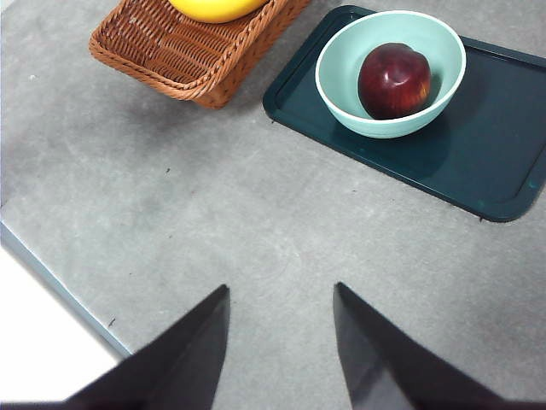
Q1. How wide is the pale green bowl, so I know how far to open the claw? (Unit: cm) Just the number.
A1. 11.9

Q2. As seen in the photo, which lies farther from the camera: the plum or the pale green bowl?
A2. pale green bowl

